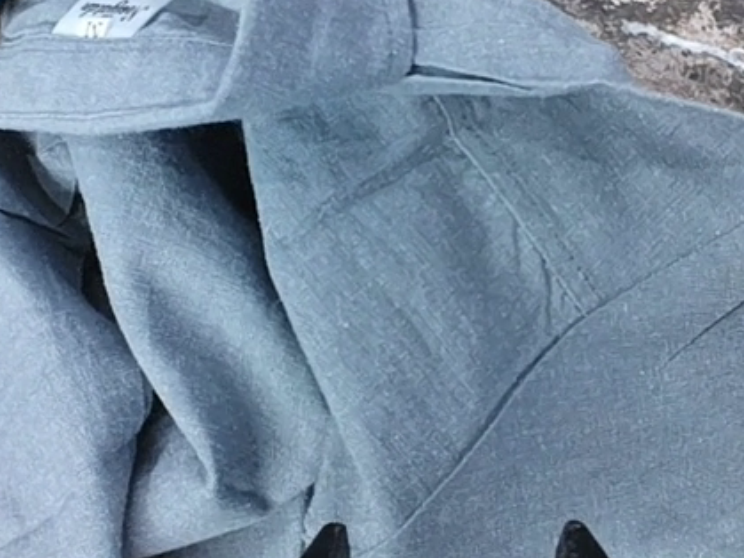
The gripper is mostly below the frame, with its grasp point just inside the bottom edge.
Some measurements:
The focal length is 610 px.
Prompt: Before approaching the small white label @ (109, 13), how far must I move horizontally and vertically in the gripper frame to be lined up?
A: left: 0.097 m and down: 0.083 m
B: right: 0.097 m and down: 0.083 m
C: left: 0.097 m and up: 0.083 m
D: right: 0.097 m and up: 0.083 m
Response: C: left: 0.097 m and up: 0.083 m

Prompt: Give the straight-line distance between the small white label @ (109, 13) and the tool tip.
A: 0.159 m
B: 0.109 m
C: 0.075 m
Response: A: 0.159 m

